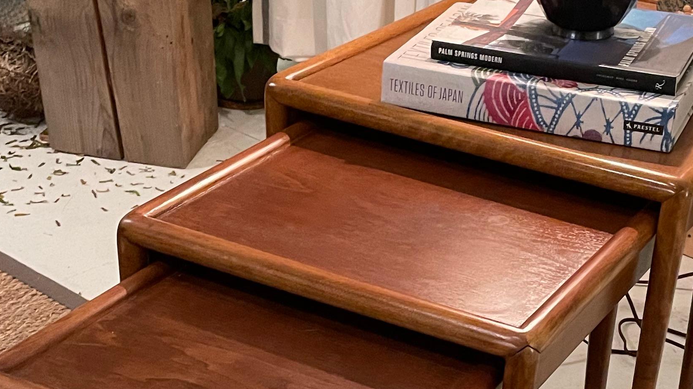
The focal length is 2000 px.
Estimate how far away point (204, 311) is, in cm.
194.8
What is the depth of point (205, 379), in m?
1.850
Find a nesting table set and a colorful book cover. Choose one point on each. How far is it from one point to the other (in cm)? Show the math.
Nesting table set: at (384, 333), depth ≈ 194.4 cm
Colorful book cover: at (537, 96), depth ≈ 202.8 cm
Difference in the image plane ≈ 28.7 cm
Depth difference = 202.8 - 194.4 = 8.4 cm
Distance = √(difference in the image plane² + depth difference²) = √(28.7² + 8.4²) = 29.9 cm
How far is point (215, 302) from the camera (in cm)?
196.5
